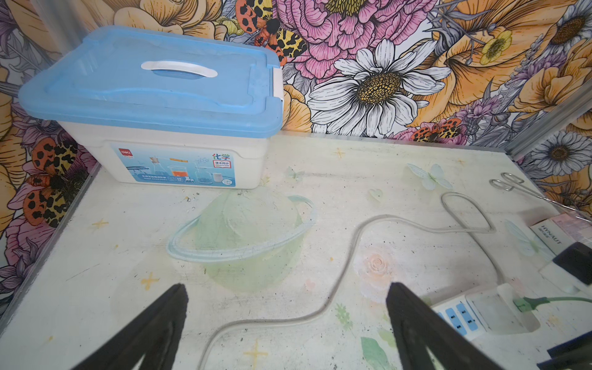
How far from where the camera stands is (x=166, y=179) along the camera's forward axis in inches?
15.44

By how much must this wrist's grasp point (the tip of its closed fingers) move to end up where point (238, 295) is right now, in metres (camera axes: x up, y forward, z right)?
(-0.116, 0.223, -0.079)

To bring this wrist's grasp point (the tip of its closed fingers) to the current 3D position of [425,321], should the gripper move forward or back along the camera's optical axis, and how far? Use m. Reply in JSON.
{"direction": "back", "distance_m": 0.022}

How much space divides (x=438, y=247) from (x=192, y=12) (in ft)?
2.149

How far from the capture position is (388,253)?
0.401 meters

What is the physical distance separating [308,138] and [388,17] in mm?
289

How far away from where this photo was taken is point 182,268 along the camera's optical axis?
0.328m

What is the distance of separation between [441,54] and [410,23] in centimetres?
11.5

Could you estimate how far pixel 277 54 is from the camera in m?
0.457

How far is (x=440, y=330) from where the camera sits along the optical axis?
0.068 meters

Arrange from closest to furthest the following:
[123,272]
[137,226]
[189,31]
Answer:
[123,272] < [137,226] < [189,31]

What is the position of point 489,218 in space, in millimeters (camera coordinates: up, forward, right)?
(-89, 495, 476)

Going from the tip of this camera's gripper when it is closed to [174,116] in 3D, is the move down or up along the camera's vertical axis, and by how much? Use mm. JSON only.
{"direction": "up", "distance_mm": 127}

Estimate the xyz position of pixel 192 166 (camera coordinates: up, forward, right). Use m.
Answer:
(0.021, 0.361, -0.169)

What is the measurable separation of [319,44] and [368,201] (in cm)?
33.8

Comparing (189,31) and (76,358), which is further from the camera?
(189,31)

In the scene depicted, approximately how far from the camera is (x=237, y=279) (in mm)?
331

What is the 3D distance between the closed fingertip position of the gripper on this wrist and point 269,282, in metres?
0.265

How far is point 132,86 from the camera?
0.300m

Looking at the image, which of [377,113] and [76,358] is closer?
[76,358]

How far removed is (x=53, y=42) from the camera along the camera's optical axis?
358 mm

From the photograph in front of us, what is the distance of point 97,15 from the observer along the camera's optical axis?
38.8cm

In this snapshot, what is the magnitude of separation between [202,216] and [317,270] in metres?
0.227

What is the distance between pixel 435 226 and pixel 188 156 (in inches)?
20.35

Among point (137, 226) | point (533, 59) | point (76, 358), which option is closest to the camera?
point (76, 358)

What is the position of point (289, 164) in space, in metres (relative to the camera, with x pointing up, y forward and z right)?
(0.033, 0.494, 0.000)
